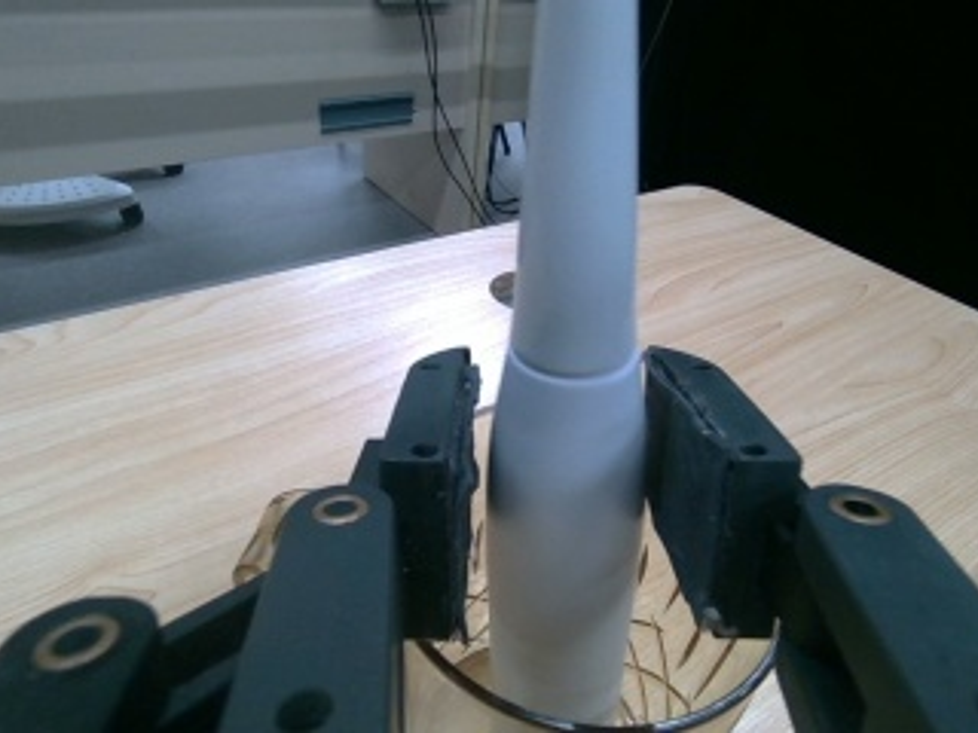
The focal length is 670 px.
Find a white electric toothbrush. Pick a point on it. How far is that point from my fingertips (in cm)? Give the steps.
Where the fingertips would meet: pixel (546, 410), depth ≈ 11.4 cm
White electric toothbrush: pixel (566, 450), depth ≈ 8.8 cm
Forward = object depth − fingertip depth = 8.8 − 11.4 = -2.6 cm
Right of the fingertips ≈ 0.1 cm
Down from the fingertips ≈ 0.4 cm
Distance = √(forward² + right² + down²) = √((-2.6)² + 0.1² + 0.4²) = 2.6 cm
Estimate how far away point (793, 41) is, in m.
1.074
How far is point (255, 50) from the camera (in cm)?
115.8
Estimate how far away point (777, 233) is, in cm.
49.7
